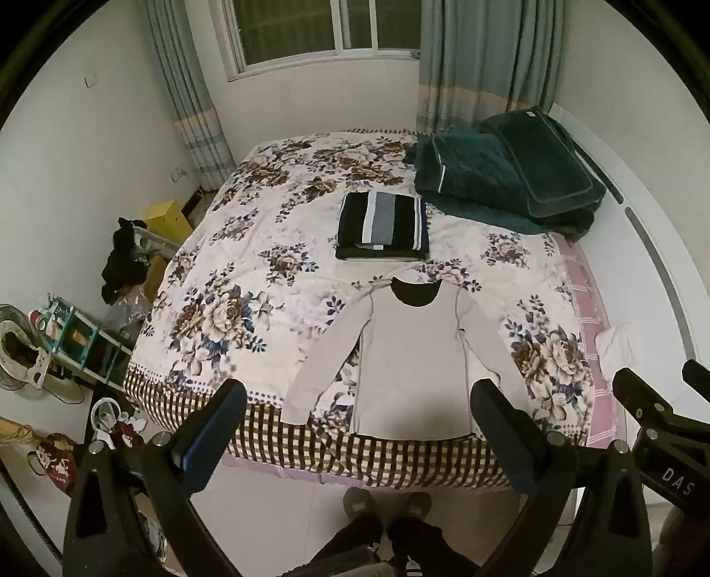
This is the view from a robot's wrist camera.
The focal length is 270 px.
(1) How far away from the viewer does the spot at pixel (162, 183) sit?
(A) 3.34 m
(B) 1.64 m
Solution: (B)
(2) Give me the depth of the spot at pixel (440, 451).
(A) 1.19 m
(B) 4.82 m
(C) 2.40 m
(D) 0.59 m
Solution: (D)
(3) What's the z-distance of the spot at pixel (302, 138) from the camera?
(A) 1.51 m
(B) 3.16 m
Solution: (A)
